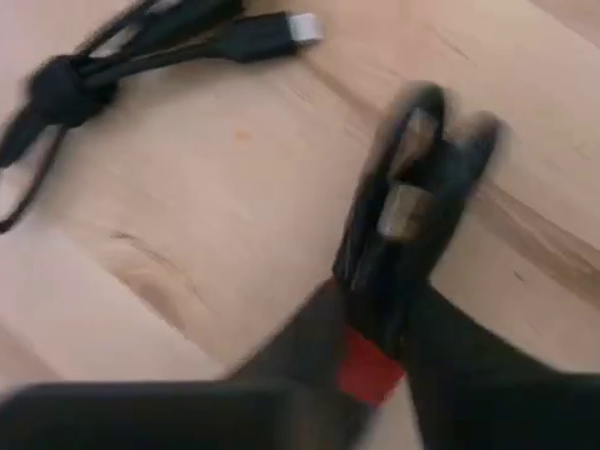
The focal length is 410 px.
the point at x=454, y=424 or the point at x=100, y=183 farther away:
The point at x=100, y=183.
the point at x=579, y=259 camera distance:
0.097m.
farther from lens, the point at x=66, y=159 or the point at x=500, y=253:
The point at x=66, y=159.
camera range to the point at x=475, y=266:
0.102m.
measured depth of the point at x=505, y=43:
0.097m.
the point at x=579, y=259 to the point at x=100, y=183 straight line:
0.132m.
